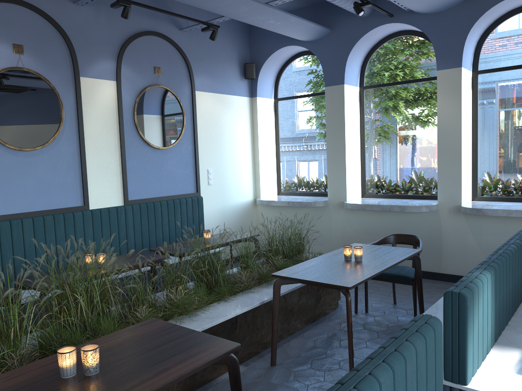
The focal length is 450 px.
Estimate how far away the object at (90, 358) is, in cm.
201.6
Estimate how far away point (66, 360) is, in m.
1.961
